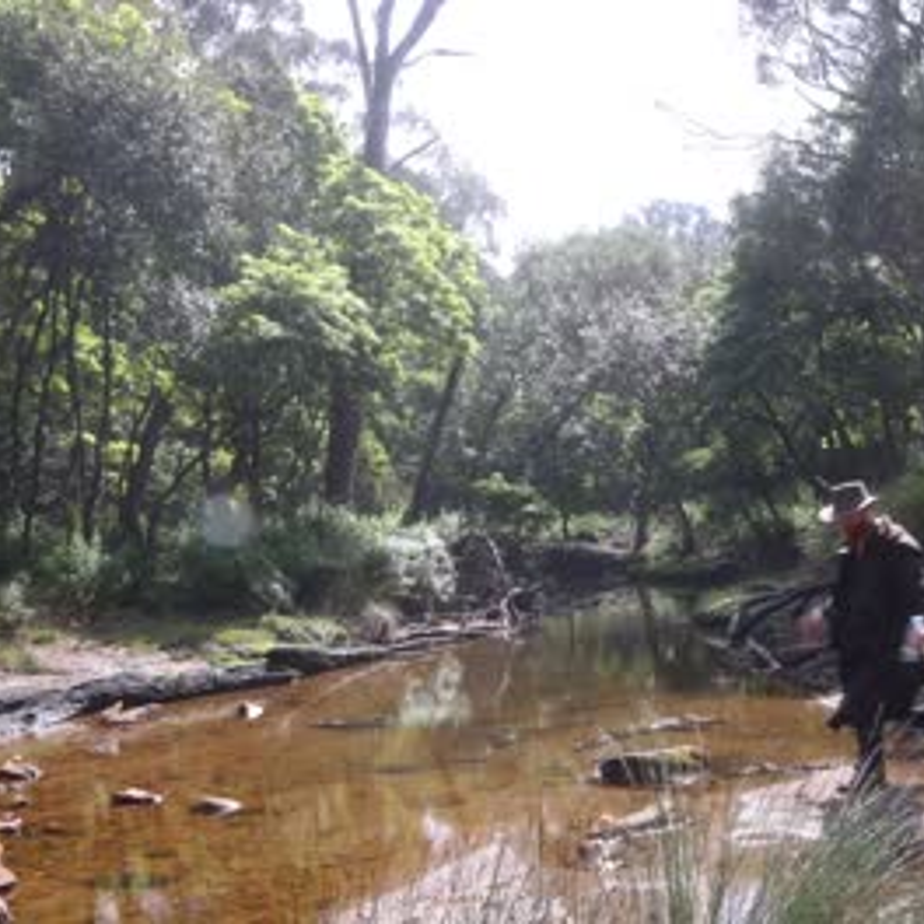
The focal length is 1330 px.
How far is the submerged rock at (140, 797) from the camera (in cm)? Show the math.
Edge pixels: (110, 796), (164, 796)
Physical size ≈ 34.7 cm
Size in the image = 164 − 110 = 54 px
Depth = focal length × physical size / size in the image = 1330 × 34.7 / 54 = 854.6 cm
